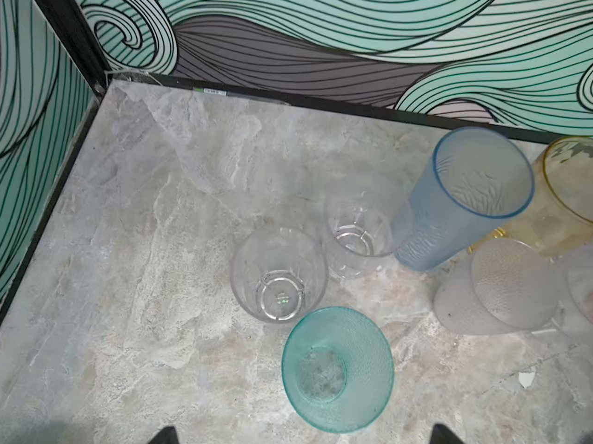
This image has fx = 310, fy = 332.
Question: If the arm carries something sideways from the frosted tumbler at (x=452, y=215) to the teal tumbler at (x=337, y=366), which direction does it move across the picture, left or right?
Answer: left

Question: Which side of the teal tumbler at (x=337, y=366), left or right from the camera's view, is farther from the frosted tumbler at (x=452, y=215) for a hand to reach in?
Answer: left

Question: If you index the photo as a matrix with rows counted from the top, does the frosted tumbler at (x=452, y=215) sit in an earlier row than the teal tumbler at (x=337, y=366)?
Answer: yes

